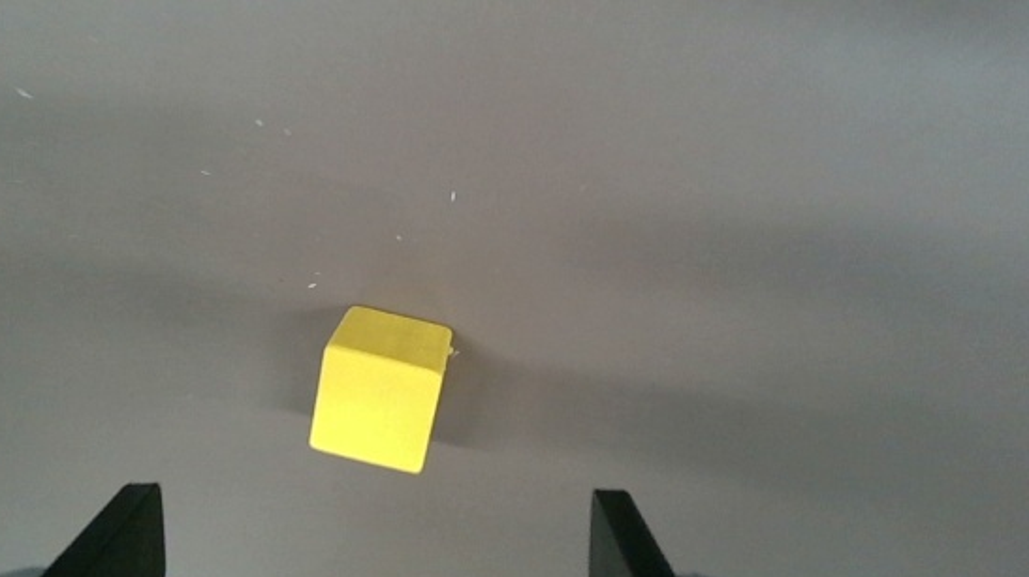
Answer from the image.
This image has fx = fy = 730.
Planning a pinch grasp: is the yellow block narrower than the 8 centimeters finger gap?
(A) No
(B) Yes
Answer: B
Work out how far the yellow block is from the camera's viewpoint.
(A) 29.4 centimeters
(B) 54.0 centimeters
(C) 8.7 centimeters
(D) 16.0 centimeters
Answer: A
